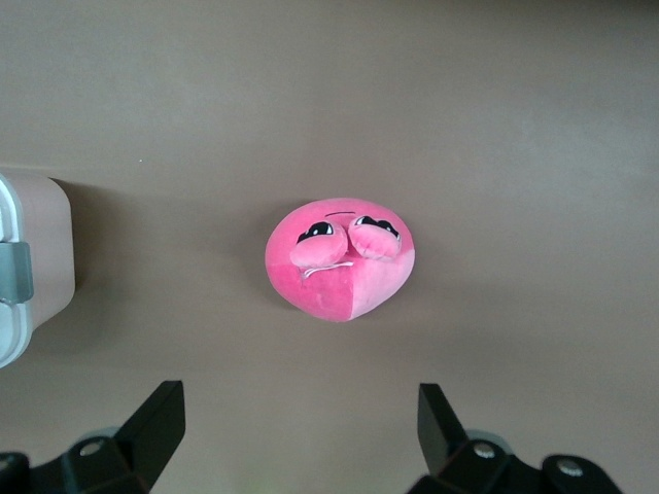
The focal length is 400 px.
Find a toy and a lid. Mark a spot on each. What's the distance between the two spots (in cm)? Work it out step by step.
Toy: at (340, 254), depth: about 38.9 cm
Lid: at (16, 288), depth: about 41.3 cm
Gap across the image: about 34.0 cm
Depth gap = 41.3 - 38.9 = 2.4 cm
Distance = sqrt(gap across the image^2 + depth gap^2) = sqrt(34.0^2 + 2.4^2) = 34.1 cm
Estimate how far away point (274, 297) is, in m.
0.587
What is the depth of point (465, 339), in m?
0.609
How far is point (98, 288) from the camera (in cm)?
57.5
